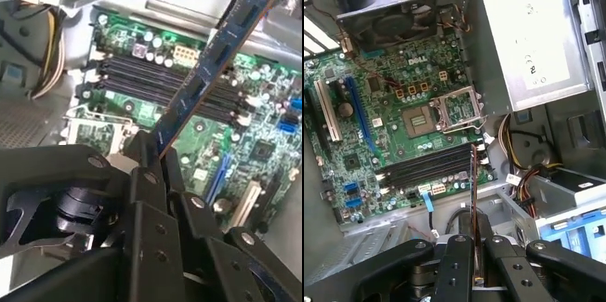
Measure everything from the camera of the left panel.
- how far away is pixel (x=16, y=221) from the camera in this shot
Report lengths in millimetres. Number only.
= 90
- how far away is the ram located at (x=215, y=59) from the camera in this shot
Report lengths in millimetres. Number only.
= 145
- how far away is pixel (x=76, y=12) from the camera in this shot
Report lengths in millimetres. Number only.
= 344
